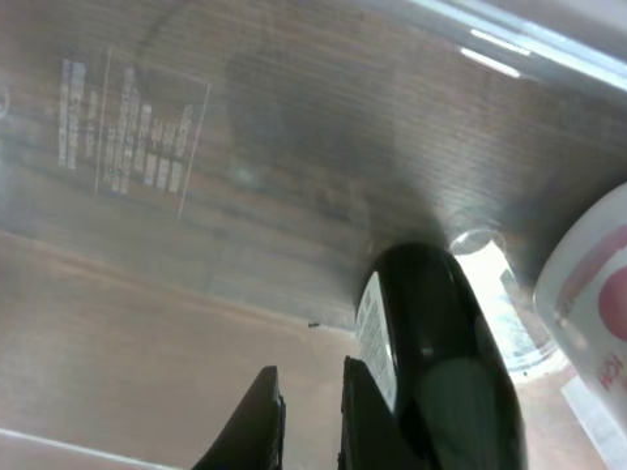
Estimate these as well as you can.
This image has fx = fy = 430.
> Which of these two is further from the camera: pixel (114,371), pixel (440,413)? Tell me briefly.
As for pixel (114,371) and pixel (440,413), the farther away is pixel (114,371).
